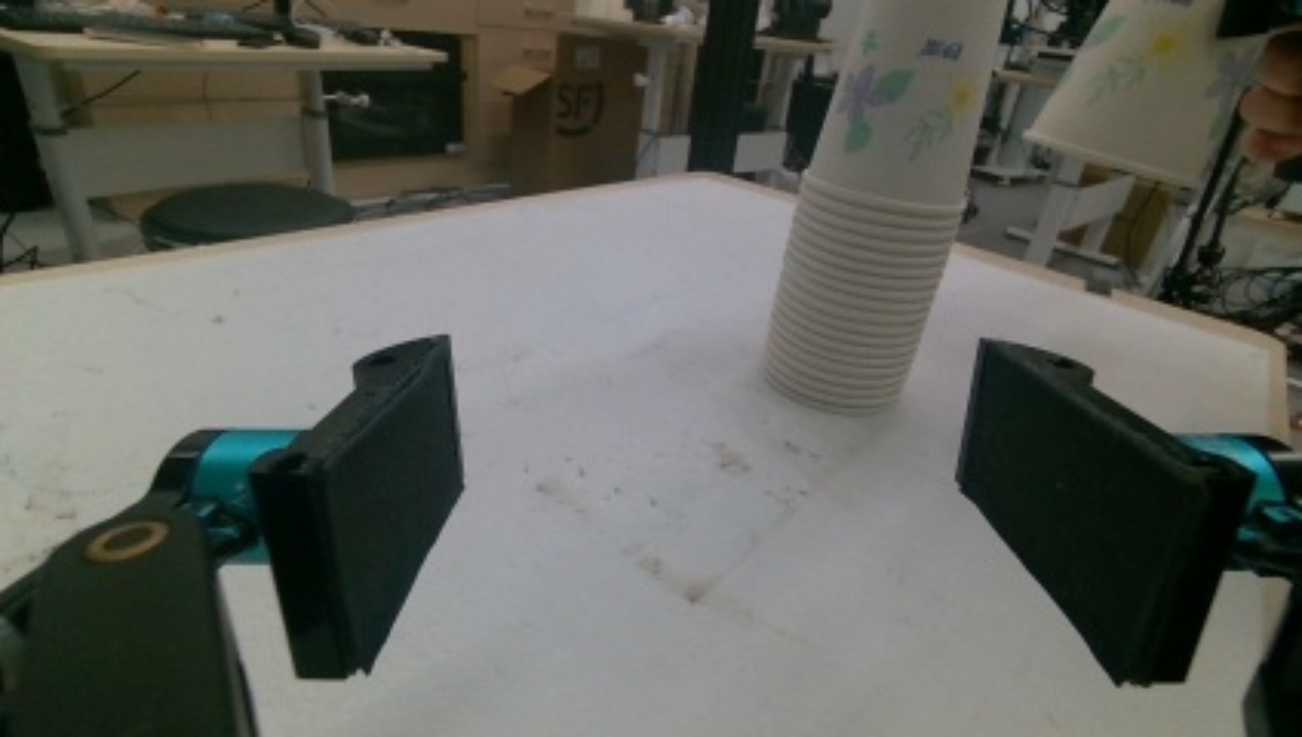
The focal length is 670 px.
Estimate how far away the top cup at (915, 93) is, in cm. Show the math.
Real span: about 5.6 cm
Edges: (841, 76), (982, 109)
Apparent span = sqrt((982 - 841)^2 + (109 - 76)^2) = 145 px
Depth = focal length * real span / apparent span = 670 * 5.6 / 145 = 25.9 cm
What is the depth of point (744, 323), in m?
0.393
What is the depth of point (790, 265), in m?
0.309
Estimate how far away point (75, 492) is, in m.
0.217
